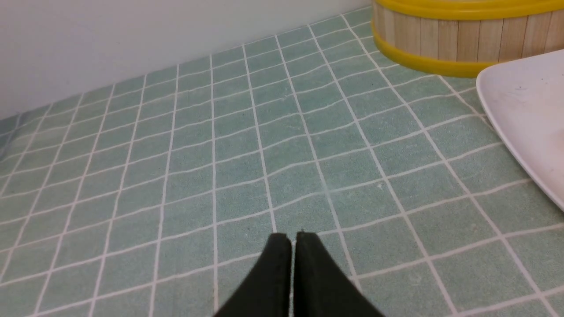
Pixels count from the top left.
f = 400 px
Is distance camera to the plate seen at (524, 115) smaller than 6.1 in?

No.

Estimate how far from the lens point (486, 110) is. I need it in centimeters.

Approximately 31.0 cm.

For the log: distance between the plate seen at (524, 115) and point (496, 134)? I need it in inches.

Approximately 1.1 in.

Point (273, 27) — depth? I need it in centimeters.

Approximately 55.3 cm.

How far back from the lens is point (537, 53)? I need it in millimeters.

Approximately 352 mm.

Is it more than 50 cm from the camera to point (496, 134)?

No.

